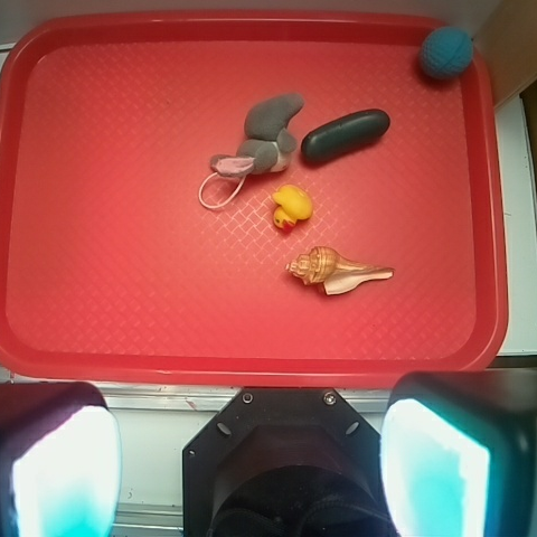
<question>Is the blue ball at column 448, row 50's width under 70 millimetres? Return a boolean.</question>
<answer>True</answer>
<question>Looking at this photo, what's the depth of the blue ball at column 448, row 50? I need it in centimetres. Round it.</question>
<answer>29 centimetres.</answer>
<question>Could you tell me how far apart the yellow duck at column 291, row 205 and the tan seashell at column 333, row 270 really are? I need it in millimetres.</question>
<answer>62 millimetres.</answer>
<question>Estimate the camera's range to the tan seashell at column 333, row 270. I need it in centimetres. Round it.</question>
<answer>29 centimetres.</answer>
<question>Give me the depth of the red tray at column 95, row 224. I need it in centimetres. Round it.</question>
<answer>33 centimetres.</answer>
